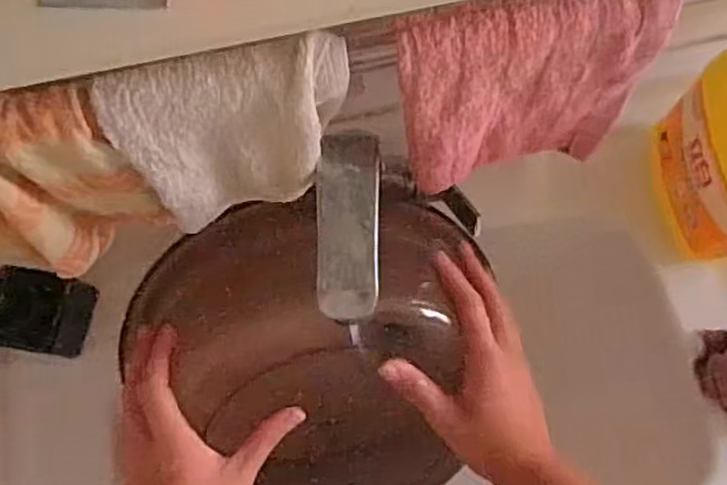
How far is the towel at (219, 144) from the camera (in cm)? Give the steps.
Edge pixels: (97, 122), (350, 69)
Real size ≈ 16.2 cm
Size in pixels = √((350 − 97)² + (122 − 69)²) = 258 px
Focal length ≈ 680 px
Distance from the camera = focal length × real size ÷ size in pixels = 680 × 16.2 ÷ 258 = 42.7 cm
